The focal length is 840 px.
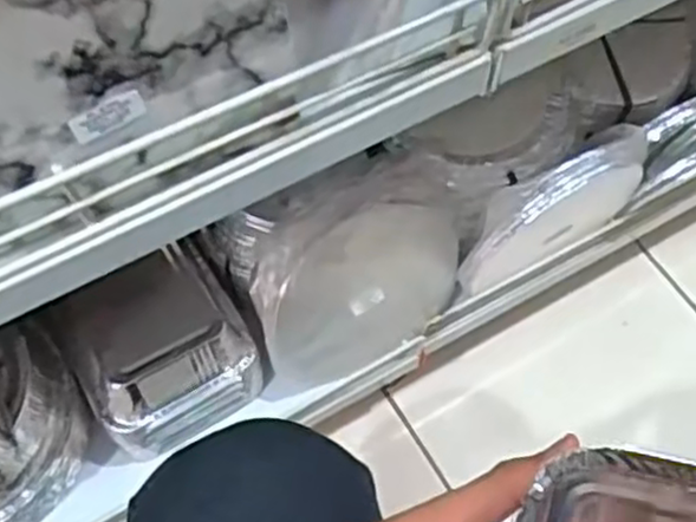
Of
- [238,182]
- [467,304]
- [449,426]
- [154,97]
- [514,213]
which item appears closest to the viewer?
[154,97]

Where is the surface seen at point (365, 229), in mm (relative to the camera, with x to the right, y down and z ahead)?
(15, -27, 728)

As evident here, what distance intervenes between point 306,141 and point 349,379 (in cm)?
42.8

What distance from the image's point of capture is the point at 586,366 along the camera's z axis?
1.05 m

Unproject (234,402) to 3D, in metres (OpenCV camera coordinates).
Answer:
(-0.109, 0.136, 0.811)

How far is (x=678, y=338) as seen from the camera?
41.25 inches

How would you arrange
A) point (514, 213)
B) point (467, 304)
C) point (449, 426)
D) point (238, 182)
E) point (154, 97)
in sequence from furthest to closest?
point (449, 426) > point (467, 304) > point (514, 213) > point (238, 182) > point (154, 97)

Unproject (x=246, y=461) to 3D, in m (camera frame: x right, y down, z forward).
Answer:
(-0.054, 0.107, 0.450)

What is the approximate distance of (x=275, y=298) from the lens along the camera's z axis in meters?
0.73

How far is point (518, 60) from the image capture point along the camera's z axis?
0.49 metres

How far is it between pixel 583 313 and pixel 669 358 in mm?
118

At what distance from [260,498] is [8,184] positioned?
197mm

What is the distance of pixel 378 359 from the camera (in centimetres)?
83.8

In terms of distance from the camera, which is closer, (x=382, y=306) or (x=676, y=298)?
(x=382, y=306)

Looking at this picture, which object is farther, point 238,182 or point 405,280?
point 405,280

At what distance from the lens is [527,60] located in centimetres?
49.7

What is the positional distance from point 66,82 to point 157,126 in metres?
0.05

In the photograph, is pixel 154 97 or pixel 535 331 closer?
pixel 154 97

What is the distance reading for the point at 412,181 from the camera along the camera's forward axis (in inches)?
29.21

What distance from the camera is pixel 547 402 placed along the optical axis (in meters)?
1.03

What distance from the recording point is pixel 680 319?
1.06 meters

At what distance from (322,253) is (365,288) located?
0.08 metres

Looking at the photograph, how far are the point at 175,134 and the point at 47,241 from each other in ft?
0.27
